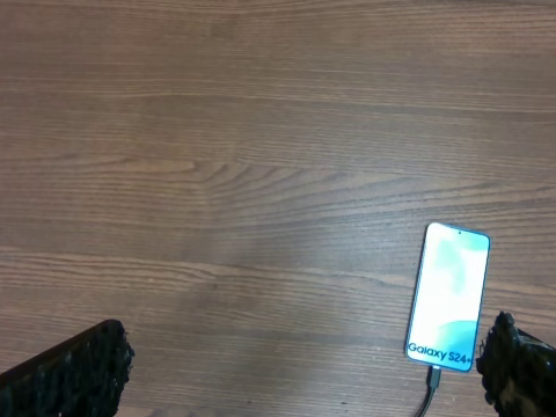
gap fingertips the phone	14.8 inches
